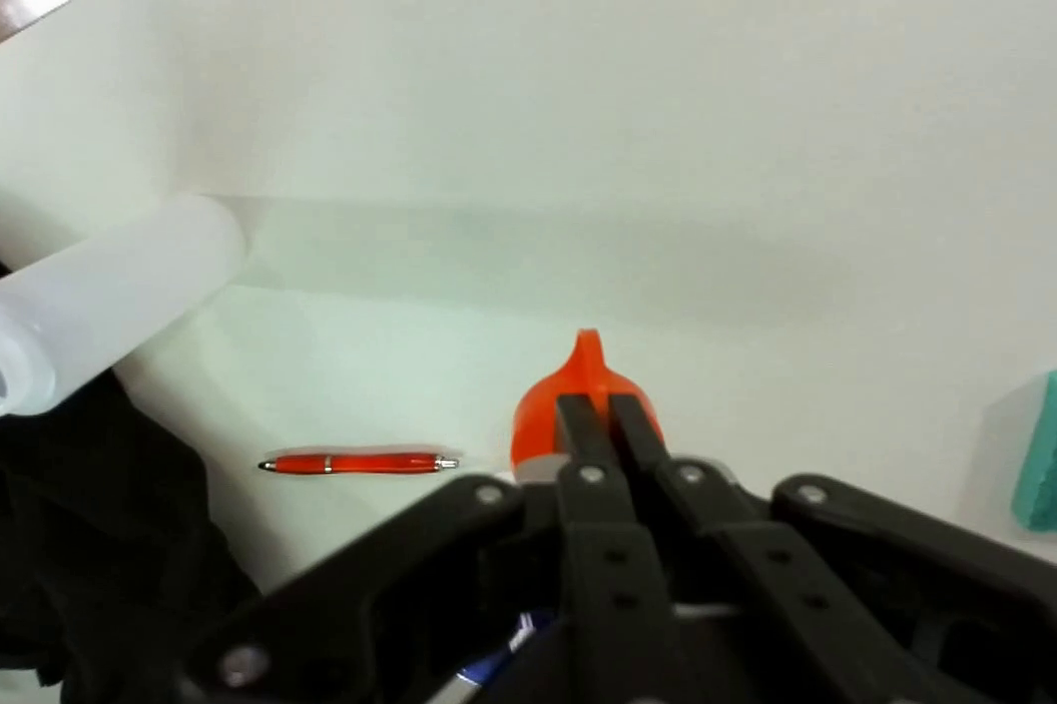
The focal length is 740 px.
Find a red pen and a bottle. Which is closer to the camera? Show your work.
Red pen: at (311, 464), depth ≈ 47.3 cm
Bottle: at (35, 331), depth ≈ 28.7 cm
Compare the depths: 28.7 < 47.3
Closer to the camera: bottle
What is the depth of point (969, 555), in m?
0.104
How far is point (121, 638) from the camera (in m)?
0.487
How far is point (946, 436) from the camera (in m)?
0.374
